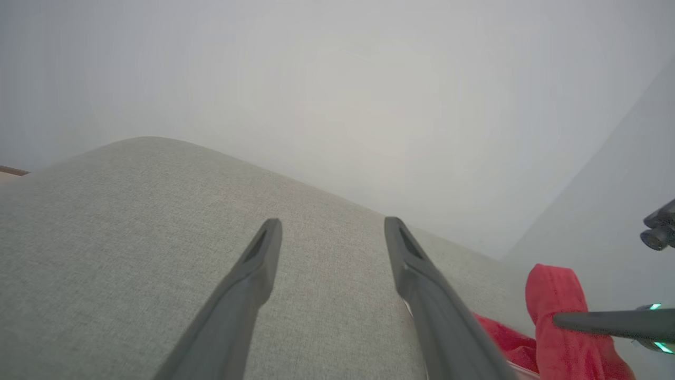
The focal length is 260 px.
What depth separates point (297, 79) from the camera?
59.6 centimetres

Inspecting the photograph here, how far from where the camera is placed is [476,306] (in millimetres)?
344

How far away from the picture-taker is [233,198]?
0.36m

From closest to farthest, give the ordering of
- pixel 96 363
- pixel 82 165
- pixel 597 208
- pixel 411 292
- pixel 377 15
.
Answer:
pixel 411 292 < pixel 96 363 < pixel 82 165 < pixel 377 15 < pixel 597 208

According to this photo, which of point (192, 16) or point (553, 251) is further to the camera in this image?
point (553, 251)

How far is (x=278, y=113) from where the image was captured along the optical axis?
0.63m

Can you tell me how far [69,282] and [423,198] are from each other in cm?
69.0

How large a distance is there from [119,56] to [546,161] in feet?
3.54

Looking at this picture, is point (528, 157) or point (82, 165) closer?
point (82, 165)

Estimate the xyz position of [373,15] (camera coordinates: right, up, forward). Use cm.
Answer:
(7.6, 34.6, 53.1)

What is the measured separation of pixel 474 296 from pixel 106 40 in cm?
89.6

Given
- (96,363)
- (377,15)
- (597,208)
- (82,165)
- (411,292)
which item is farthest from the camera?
(597,208)

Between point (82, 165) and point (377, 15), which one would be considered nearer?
point (82, 165)

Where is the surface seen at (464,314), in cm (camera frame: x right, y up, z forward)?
(3.2, -3.3, 6.4)

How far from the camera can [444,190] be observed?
704 mm

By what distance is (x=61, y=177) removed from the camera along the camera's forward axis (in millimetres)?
293

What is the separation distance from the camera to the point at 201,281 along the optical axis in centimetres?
23.2

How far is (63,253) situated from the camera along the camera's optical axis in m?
0.21

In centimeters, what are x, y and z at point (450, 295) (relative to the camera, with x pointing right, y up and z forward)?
(3.0, -3.0, 6.9)

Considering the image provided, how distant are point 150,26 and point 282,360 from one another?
0.70 m

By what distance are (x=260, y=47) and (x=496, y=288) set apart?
0.65 metres

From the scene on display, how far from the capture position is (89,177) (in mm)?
309

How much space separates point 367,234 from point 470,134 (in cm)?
41.8
